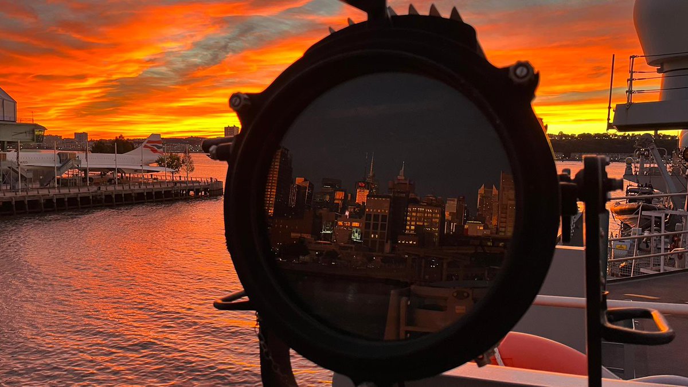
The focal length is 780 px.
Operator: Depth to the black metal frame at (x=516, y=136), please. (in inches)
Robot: 31.4 inches
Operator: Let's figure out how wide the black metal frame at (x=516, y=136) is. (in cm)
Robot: 40.5 centimeters
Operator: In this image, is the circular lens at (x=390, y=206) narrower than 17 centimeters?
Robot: no
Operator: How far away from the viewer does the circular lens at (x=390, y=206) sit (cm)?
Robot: 91.3 centimeters
